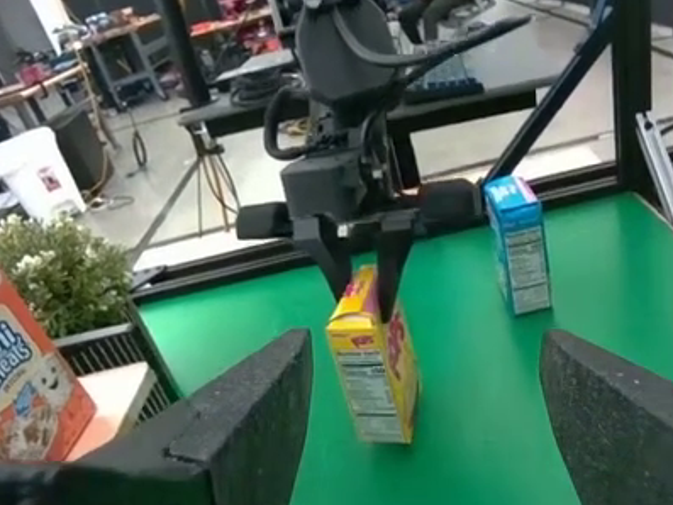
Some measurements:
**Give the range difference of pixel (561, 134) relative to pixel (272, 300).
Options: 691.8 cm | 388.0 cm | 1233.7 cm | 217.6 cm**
217.6 cm

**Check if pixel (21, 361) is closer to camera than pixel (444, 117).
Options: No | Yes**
Yes

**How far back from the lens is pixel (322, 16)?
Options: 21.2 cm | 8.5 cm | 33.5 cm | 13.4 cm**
33.5 cm

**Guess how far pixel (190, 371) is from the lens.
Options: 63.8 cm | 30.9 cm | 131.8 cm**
63.8 cm

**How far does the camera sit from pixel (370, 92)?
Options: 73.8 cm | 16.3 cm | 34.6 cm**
34.6 cm

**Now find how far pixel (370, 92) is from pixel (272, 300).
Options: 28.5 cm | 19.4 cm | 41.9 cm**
41.9 cm

